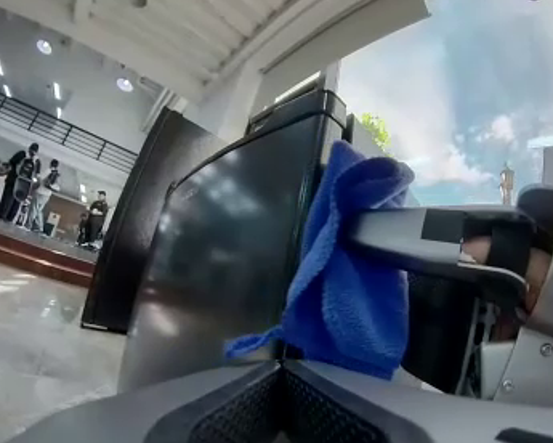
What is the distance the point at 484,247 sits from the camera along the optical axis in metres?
0.094

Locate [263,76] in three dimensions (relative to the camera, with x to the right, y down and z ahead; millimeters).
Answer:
(-150, -1669, 2589)

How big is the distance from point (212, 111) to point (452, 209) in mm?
2953

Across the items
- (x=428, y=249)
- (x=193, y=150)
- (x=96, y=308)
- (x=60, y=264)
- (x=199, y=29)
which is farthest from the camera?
(x=199, y=29)

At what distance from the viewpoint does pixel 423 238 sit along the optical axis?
111mm

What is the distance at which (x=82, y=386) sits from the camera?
0.398 metres

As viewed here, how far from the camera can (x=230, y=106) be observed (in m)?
2.278

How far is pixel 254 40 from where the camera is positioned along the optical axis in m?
2.359

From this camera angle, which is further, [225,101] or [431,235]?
[225,101]

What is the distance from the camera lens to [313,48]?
1957 mm

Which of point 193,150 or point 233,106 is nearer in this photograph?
point 193,150

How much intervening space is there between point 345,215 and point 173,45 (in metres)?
3.724

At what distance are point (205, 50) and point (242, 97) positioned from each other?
3.756 feet

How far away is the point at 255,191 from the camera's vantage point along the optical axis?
22.6cm

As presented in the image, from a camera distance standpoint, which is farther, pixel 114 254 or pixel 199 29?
pixel 199 29

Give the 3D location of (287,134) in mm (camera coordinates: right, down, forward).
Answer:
(10, -82, 222)

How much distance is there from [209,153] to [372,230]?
4.174 ft

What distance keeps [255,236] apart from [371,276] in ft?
0.339

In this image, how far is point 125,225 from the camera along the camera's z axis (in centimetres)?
96.9

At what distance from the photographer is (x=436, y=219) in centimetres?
11.0

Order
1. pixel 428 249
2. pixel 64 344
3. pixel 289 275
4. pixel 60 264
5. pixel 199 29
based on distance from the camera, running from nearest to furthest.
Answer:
pixel 428 249 → pixel 289 275 → pixel 64 344 → pixel 60 264 → pixel 199 29

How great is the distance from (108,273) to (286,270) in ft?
3.418

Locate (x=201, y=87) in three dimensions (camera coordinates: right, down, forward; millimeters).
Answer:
(-1102, -1985, 3295)
